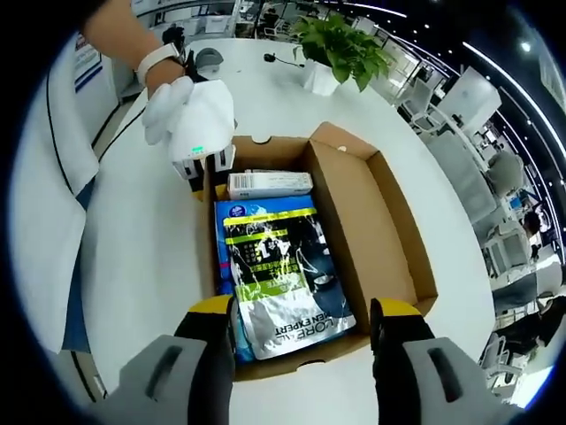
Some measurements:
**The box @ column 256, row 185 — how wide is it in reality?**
That'd be about 36 mm.

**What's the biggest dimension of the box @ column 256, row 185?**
Probably 118 mm.

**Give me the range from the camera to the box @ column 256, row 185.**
Approximately 244 mm.

